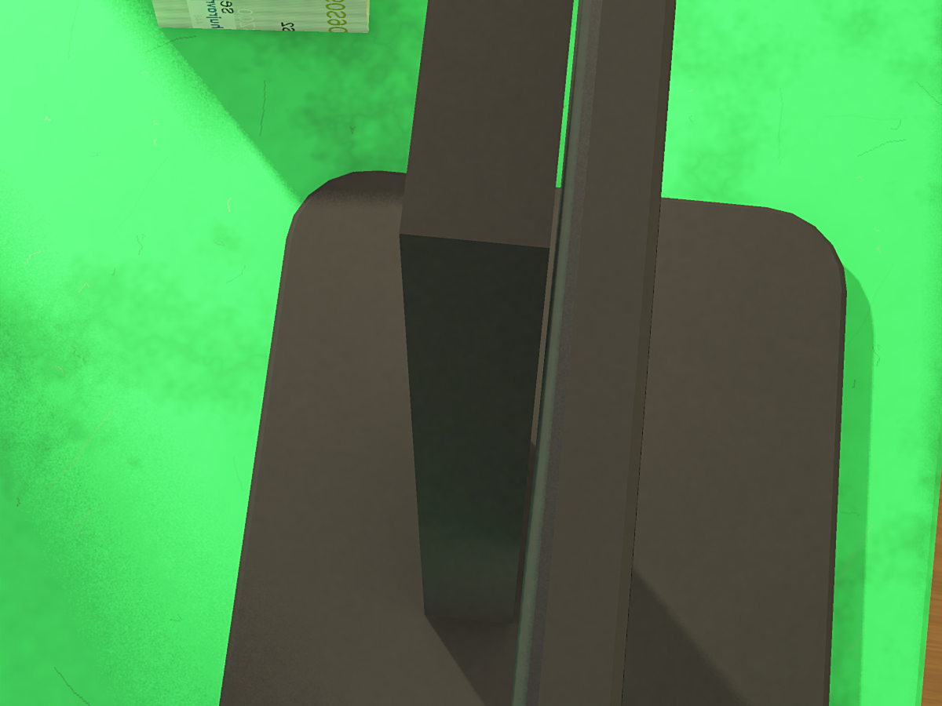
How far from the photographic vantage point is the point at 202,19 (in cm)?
67.6

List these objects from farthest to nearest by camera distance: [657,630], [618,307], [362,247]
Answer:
[362,247] → [657,630] → [618,307]

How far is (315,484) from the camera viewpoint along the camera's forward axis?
0.620 metres

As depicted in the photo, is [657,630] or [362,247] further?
[362,247]

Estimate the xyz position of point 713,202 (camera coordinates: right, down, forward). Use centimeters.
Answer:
(7.4, -4.6, 65.3)

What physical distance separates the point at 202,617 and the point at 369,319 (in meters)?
0.101

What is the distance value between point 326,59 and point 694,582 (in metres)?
0.205

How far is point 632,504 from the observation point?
0.187 meters

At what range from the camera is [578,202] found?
196 millimetres

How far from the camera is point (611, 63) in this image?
0.201 metres

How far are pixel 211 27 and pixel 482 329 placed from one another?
1.044 ft

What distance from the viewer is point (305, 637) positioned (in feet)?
1.982

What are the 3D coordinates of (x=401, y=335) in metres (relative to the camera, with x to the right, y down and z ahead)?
(-0.021, -0.005, 0.636)

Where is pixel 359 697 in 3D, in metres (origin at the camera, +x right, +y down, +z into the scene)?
(-0.031, 0.096, 0.598)

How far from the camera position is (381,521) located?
0.616 meters

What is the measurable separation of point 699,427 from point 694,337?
0.092 ft

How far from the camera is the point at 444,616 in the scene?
606 millimetres

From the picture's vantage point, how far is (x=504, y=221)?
0.354 metres

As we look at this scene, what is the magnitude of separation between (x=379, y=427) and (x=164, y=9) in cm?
15.4

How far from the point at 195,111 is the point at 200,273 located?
55mm

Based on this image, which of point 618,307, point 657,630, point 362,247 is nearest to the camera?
point 618,307

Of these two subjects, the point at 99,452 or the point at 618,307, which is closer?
the point at 618,307
